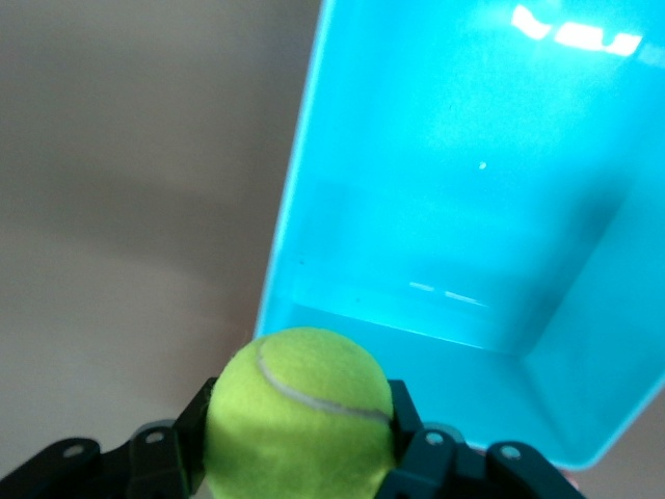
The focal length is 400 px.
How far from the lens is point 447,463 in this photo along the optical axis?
4.01 inches

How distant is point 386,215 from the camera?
30.2cm

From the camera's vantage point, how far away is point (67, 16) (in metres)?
0.253

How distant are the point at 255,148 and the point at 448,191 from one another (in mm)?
142

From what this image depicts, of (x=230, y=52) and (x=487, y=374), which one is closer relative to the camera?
(x=230, y=52)

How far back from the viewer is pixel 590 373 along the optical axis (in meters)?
0.275

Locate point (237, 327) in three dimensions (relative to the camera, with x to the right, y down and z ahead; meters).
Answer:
(-0.087, 0.068, 0.357)

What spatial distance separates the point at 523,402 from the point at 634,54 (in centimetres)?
24.9

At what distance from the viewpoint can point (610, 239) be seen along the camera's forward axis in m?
0.288

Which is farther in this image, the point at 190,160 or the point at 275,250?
the point at 190,160

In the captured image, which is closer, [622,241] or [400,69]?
[400,69]

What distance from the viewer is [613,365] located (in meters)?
0.258

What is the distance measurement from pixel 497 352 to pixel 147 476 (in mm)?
323

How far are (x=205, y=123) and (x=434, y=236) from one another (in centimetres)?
18.6

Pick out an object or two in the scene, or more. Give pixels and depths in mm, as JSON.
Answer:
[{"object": "ball", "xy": [300, 411], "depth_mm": 124}]

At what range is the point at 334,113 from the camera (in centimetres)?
27.0

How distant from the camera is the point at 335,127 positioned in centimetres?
27.5

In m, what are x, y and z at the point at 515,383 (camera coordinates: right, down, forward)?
(0.147, 0.107, 0.325)
